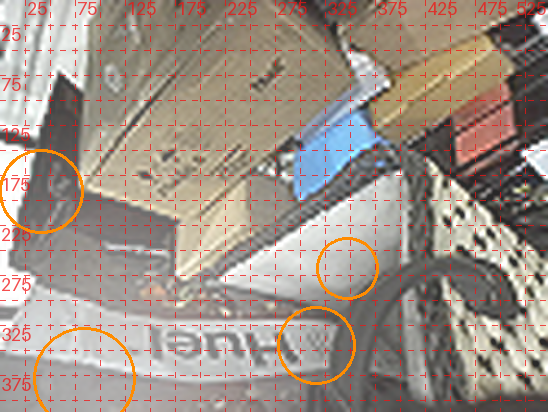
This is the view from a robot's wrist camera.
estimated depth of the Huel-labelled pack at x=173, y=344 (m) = 0.216
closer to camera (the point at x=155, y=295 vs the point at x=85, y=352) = point at x=85, y=352
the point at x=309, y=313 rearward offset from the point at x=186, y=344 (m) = 0.057
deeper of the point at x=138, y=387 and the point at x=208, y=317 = point at x=208, y=317
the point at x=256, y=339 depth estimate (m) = 0.242
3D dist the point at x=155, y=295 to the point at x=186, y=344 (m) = 0.038
